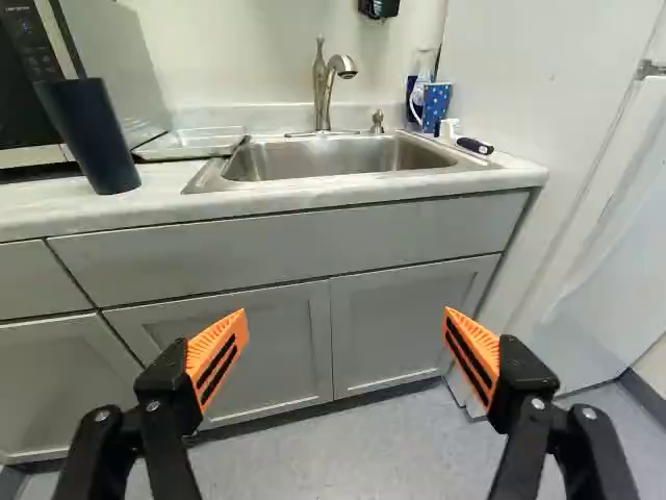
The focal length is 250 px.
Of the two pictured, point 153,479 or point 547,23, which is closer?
point 153,479

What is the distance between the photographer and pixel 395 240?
510 millimetres

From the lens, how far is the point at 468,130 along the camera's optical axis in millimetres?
741

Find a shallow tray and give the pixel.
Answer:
[193, 142]

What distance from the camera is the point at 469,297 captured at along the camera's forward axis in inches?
25.88

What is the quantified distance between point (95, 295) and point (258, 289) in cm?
28.3

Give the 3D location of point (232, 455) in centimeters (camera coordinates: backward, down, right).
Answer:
(-75.9, 60.0, -34.2)

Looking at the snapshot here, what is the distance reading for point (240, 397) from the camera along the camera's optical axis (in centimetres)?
68.2

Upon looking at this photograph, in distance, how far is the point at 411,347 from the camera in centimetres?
73.1

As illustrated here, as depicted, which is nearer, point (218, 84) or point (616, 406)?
point (218, 84)

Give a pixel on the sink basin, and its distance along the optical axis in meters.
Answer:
(323, 158), 0.840 meters

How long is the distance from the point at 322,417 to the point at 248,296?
0.59 metres

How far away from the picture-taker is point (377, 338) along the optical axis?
25.98 inches

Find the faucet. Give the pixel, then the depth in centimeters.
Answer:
(325,83), 72.5 centimeters

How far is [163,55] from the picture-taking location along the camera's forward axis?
0.72 meters

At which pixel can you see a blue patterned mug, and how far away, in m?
(435, 108), 0.801 m

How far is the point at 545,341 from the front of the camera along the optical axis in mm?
608

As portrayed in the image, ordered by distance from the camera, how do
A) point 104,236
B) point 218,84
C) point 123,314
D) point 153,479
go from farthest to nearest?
point 218,84 > point 123,314 > point 104,236 > point 153,479

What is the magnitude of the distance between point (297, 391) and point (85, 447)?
27.62 inches

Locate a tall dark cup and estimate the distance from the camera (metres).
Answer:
(92, 135), 0.371 metres

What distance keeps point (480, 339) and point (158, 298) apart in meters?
0.54

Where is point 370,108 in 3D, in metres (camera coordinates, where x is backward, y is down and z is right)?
(-0.910, -0.563, 0.103)
